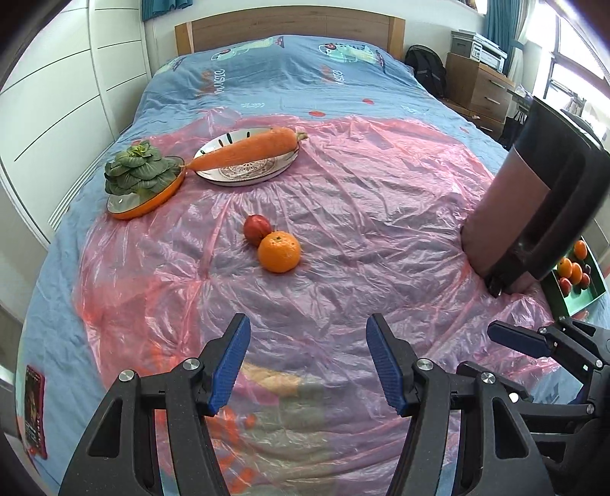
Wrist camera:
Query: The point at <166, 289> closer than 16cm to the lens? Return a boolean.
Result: false
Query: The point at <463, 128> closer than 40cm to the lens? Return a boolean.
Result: false
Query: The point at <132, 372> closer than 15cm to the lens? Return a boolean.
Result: true
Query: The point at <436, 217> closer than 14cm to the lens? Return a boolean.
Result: false
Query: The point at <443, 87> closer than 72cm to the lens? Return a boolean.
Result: false
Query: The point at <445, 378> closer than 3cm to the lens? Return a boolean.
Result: false
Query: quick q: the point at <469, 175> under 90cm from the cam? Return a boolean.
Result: true
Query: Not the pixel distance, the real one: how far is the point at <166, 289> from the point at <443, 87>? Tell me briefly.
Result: The distance from the point at <166, 289> to the point at <443, 87> is 196.8cm.
